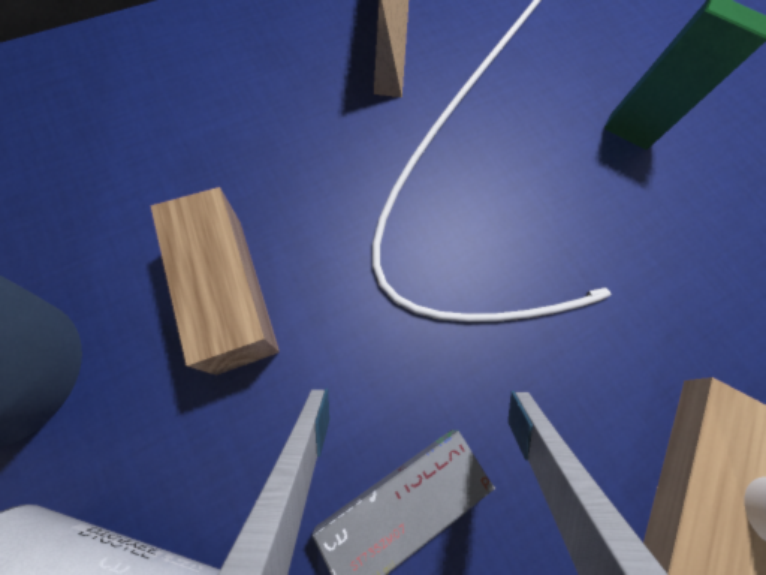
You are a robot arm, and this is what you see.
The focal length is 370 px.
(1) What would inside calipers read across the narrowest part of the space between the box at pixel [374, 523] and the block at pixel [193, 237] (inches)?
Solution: 3.0
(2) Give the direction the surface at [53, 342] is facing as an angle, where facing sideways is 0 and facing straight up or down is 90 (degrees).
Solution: 7
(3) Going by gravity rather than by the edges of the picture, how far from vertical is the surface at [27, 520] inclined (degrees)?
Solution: 8
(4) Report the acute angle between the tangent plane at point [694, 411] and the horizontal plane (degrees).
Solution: 90
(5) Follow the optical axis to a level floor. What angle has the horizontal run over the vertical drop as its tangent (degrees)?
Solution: 20
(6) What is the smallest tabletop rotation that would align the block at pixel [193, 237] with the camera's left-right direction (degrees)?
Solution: 69
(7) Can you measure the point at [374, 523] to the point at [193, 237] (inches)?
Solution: 5.8
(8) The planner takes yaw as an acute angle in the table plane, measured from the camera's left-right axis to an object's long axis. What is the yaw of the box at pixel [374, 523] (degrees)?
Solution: 32
